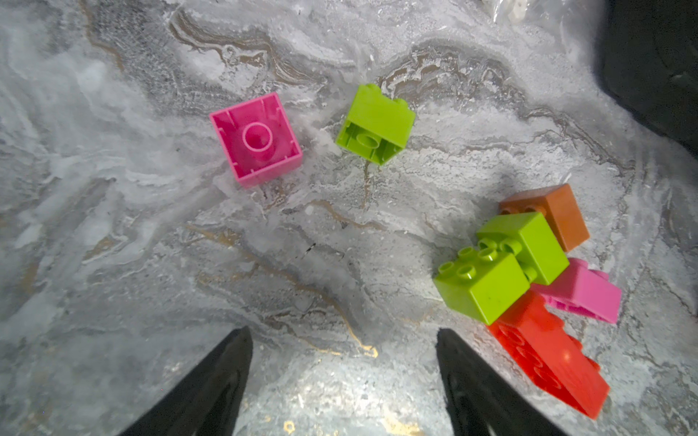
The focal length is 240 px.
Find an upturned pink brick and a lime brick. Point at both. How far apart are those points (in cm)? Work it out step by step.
Upturned pink brick: pixel (257, 138), depth ≈ 12.0 cm
Lime brick: pixel (376, 124), depth ≈ 11.6 cm
Gap in the image plane ≈ 5.8 cm
Depth gap = 12.0 - 11.6 = 0.4 cm
Straight-line distance = √(gap in the image plane² + depth gap²) = √(5.8² + 0.4²) = 5.8 cm
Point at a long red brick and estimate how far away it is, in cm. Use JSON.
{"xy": [548, 358], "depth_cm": 12.2}
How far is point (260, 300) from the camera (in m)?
0.126
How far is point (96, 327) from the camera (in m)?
0.110
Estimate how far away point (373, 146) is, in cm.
13.4
